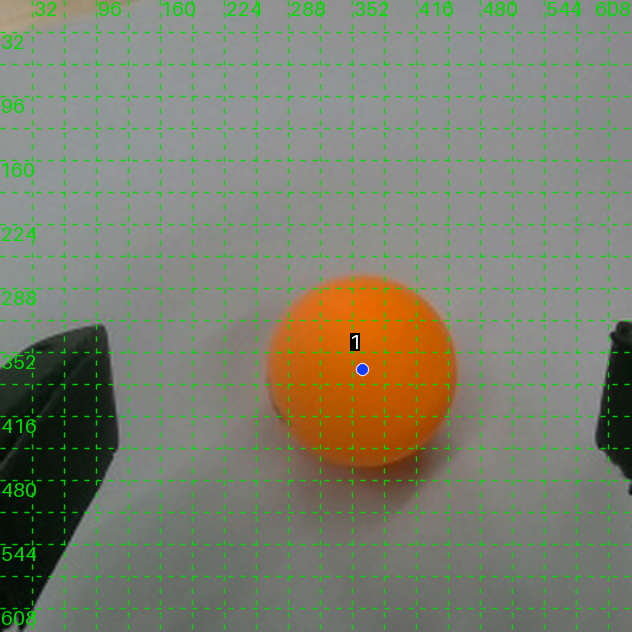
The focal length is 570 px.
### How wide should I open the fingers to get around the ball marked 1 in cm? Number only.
3.8

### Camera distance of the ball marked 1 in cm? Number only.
10.7

